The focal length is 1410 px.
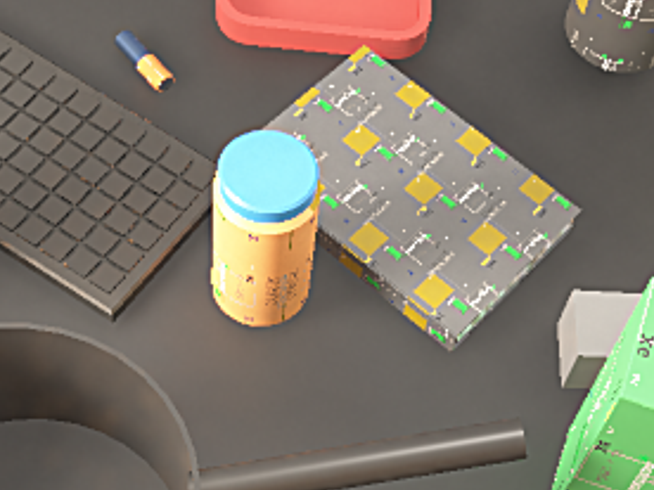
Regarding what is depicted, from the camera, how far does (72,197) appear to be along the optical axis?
918 millimetres

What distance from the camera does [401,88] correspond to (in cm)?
97.8

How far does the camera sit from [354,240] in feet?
2.990

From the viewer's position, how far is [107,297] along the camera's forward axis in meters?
0.886
